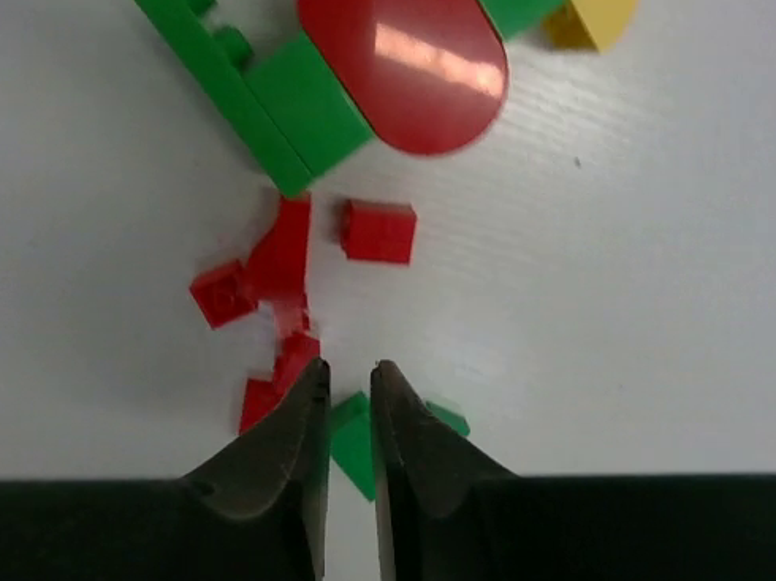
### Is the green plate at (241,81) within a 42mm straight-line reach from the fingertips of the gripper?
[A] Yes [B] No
[B] No

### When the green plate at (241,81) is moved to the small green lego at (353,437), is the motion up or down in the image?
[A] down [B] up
[A] down

